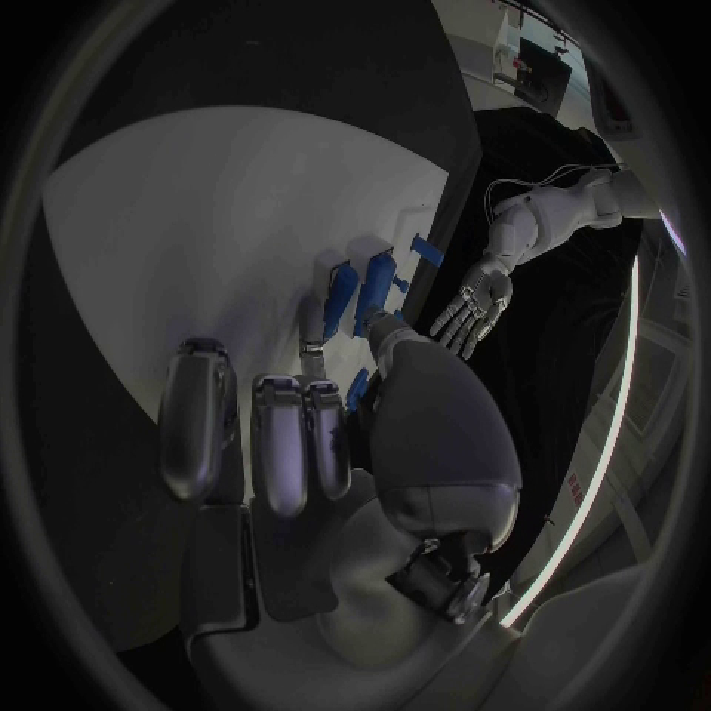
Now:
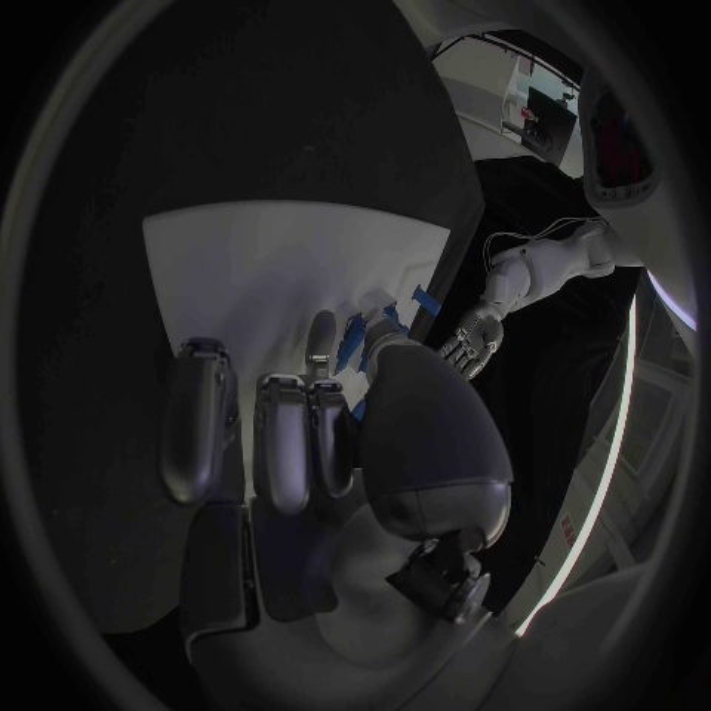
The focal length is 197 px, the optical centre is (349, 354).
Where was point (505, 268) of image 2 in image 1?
[511, 217]
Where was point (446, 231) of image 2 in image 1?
[444, 174]
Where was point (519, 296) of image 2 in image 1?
[527, 247]
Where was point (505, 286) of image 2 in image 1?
[513, 236]
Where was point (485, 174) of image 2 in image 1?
[479, 124]
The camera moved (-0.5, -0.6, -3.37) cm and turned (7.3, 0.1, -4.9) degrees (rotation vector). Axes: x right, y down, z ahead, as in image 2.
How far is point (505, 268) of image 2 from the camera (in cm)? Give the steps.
Match in image 1: (511, 217)
Lens distortion: too large to triangulate
Estimated depth ≈ 34.8 cm
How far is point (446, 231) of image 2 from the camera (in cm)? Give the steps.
Match in image 1: (444, 174)
Lens distortion: too large to triangulate
Estimated depth ≈ 30.2 cm
